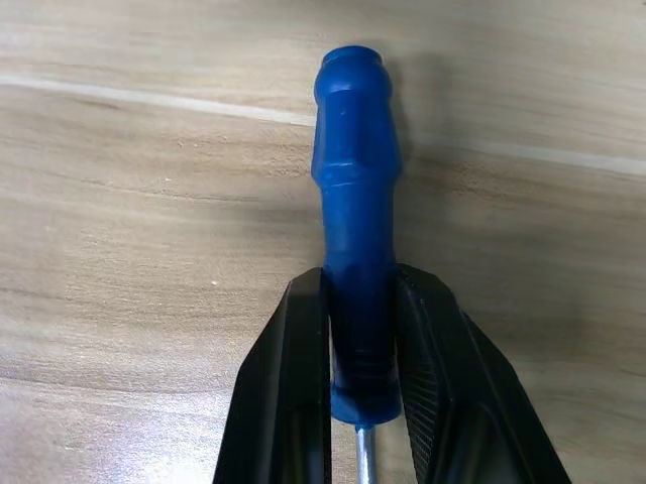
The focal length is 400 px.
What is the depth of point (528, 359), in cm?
10.6
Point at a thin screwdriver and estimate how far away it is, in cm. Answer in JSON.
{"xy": [355, 212], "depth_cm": 8.9}
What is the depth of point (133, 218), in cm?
11.2
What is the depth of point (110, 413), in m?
0.105
